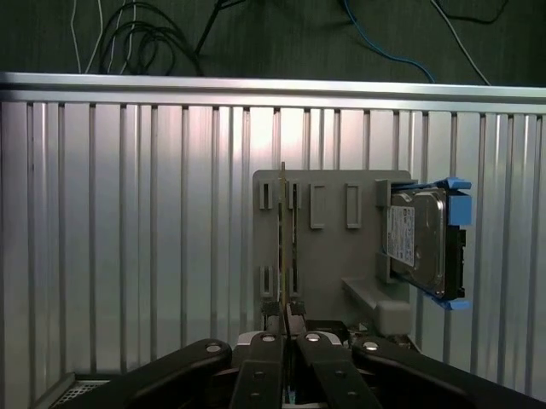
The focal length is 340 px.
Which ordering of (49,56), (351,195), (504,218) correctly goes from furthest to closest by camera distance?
(49,56) → (504,218) → (351,195)

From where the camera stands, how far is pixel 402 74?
130.2 cm

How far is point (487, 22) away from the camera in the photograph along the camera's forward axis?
1322mm

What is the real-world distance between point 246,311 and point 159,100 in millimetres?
301

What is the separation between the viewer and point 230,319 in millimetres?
445

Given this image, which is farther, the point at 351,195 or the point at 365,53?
the point at 365,53

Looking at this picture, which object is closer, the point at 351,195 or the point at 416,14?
the point at 351,195

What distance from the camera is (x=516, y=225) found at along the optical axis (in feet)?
1.511

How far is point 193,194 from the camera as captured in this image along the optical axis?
441 millimetres

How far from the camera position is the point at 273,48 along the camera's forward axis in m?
1.269

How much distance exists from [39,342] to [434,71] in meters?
1.476

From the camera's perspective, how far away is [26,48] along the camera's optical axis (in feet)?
4.160

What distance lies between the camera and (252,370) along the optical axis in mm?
88

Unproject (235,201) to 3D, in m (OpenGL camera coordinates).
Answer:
(-0.049, 0.010, -0.442)

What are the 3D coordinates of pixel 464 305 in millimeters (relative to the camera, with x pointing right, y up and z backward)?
(166, -84, -288)

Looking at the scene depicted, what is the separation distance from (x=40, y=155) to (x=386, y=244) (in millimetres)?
461

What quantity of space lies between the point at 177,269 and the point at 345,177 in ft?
0.823

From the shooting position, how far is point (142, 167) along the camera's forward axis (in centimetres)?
43.8

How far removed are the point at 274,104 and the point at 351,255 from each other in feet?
0.730

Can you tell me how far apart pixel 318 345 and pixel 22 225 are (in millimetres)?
475

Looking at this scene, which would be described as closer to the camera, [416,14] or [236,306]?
[236,306]

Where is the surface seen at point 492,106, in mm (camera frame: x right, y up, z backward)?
(300, 139, -452)

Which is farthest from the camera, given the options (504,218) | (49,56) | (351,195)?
(49,56)
